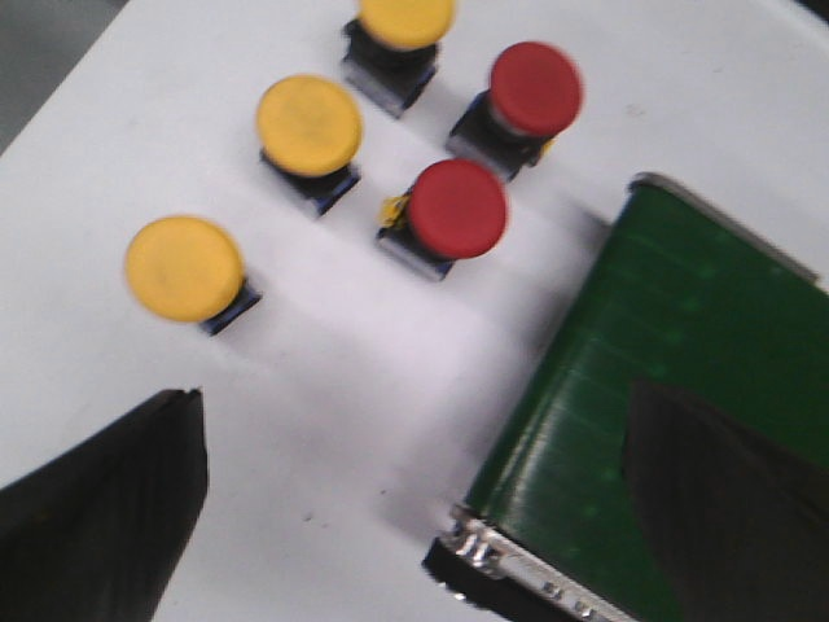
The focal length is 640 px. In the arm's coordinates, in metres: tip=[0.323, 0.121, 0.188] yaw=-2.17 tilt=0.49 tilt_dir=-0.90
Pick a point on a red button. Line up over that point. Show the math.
Red button: pixel (456, 210)
Spot straight below the gripper: (338, 397)
Offset right in the picture ≈ 0.033 m
Offset up in the picture ≈ 0.074 m
Picture right, in the arm's axes = (cos(yaw), sin(yaw)) = (cos(-2.17), sin(-2.17)) = (-0.564, -0.826)
Picture up, in the arm's axes = (-sin(yaw), cos(yaw)) = (0.826, -0.564)
Move = offset right × picture right + offset up × picture up = 0.033 × (-0.564, -0.826) + 0.074 × (0.826, -0.564) = (0.043, -0.069) m
Goal = tip + move = (0.323, 0.121) + (0.043, -0.069) = (0.366, 0.052) m
Length of the move = √(0.043² + (-0.069)²) = 0.081 m
Lined up to begin with (within 0.02 m)? 0.081 ≥ 0.02, so no
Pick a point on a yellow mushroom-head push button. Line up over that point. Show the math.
Yellow mushroom-head push button: pixel (390, 61)
Spot straight below the gripper: (338, 397)
Offset right in the picture ≈ 0.012 m
Offset up in the picture ≈ 0.142 m
Picture right, in the arm's axes = (cos(yaw), sin(yaw)) = (cos(-2.17), sin(-2.17)) = (-0.564, -0.826)
Picture up, in the arm's axes = (-sin(yaw), cos(yaw)) = (0.826, -0.564)
Move = offset right × picture right + offset up × picture up = 0.012 × (-0.564, -0.826) + 0.142 × (0.826, -0.564) = (0.111, -0.090) m
Goal = tip + move = (0.323, 0.121) + (0.111, -0.090) = (0.434, 0.031) m
Length of the move = √(0.111² + (-0.090)²) = 0.143 m
Lined up to begin with (within 0.02 m)? 0.143 ≥ 0.02, so no
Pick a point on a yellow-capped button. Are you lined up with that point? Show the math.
Yellow-capped button: pixel (404, 25)
Spot straight below the gripper: (338, 397)
Offset right in the picture ≈ 0.013 m
Offset up in the picture ≈ 0.143 m
Picture right, in the arm's axes = (cos(yaw), sin(yaw)) = (cos(-2.17), sin(-2.17)) = (-0.564, -0.826)
Picture up, in the arm's axes = (-sin(yaw), cos(yaw)) = (0.826, -0.564)
Move = offset right × picture right + offset up × picture up = 0.013 × (-0.564, -0.826) + 0.143 × (0.826, -0.564) = (0.111, -0.091) m
Goal = tip + move = (0.323, 0.121) + (0.111, -0.091) = (0.434, 0.030) m
Length of the move = √(0.111² + (-0.091)²) = 0.144 m
Lined up (within 0.02 m)? 0.144 ≥ 0.02, so no
